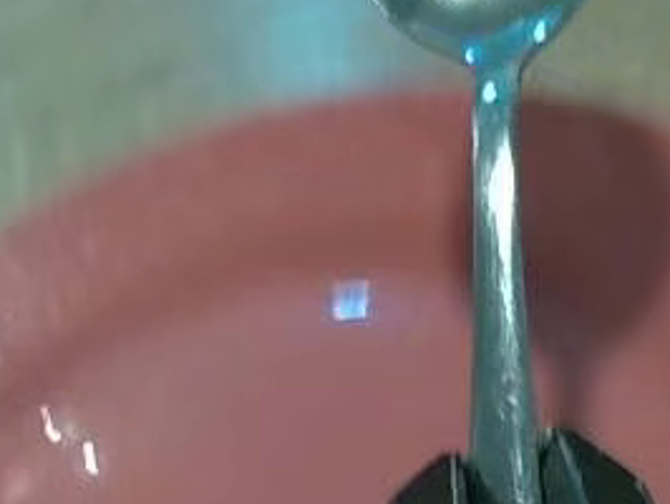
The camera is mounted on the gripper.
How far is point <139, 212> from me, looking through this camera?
0.196 m
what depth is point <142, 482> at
0.176 m
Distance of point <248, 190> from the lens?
0.194 m
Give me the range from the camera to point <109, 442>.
0.182 m
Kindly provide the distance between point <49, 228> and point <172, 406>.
0.043 m
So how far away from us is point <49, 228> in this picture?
0.199 m
